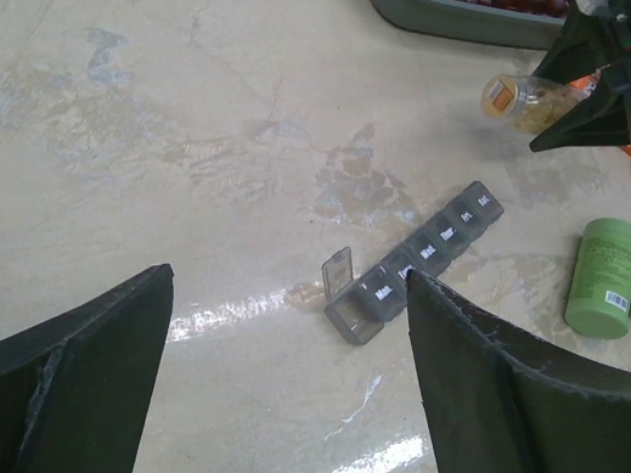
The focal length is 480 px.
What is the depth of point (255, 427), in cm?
31.8
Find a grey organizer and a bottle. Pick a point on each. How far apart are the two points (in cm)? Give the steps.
Grey organizer: pixel (367, 302), depth ≈ 35.4 cm
Bottle: pixel (529, 103), depth ≈ 39.8 cm
Offset in the image plane ≈ 21.2 cm
Depth offset = 39.8 - 35.4 = 4.4 cm
Total distance = √(offset in the image plane² + depth offset²) = √(21.2² + 4.4²) = 21.7 cm
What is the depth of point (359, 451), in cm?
33.3
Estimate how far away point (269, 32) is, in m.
0.462
